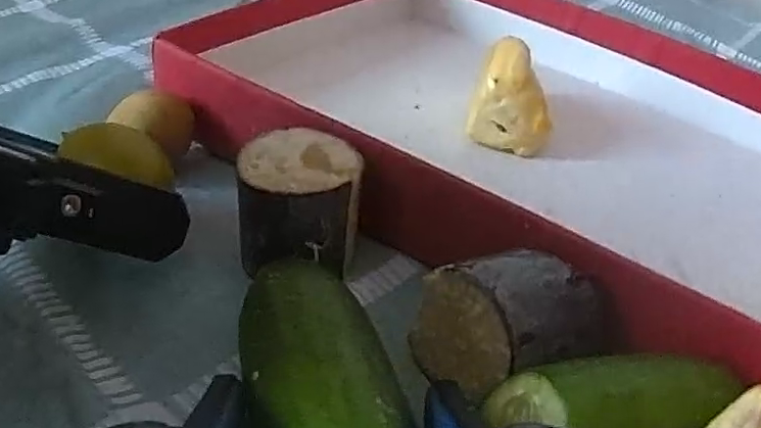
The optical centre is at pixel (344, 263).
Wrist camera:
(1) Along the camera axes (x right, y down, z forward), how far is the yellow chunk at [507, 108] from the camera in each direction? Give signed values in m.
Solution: [0.064, -0.037, 0.271]
